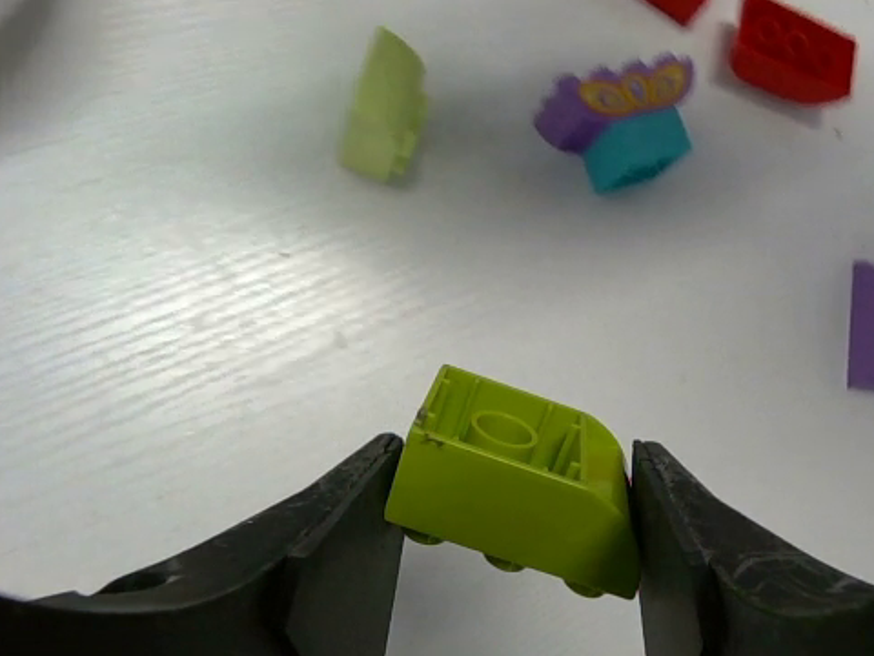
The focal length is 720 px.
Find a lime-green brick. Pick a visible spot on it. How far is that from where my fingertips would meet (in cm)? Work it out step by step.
Where the fingertips would meet: pixel (519, 455), depth ≈ 14.9 cm
Lime-green brick: pixel (514, 487), depth ≈ 11.9 cm
Ahead = object depth - fingertip depth = 11.9 - 14.9 = -3.0 cm
Right of the fingertips ≈ 0.0 cm
Down from the fingertips ≈ 0.2 cm
Straight-line distance = √(ahead² + right² + down²) = √((-3.0)² + 0.0² + 0.2²) = 3.0 cm
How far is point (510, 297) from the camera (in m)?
0.289
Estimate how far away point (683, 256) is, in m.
0.319
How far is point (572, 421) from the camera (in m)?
0.147
